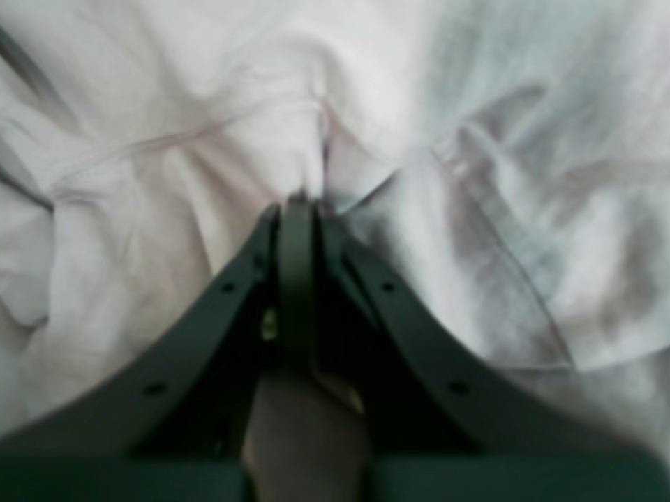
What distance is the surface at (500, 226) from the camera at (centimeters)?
12.1 centimeters
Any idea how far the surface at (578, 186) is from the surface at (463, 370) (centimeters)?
8.8 centimeters
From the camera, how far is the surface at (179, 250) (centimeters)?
12.8 centimeters
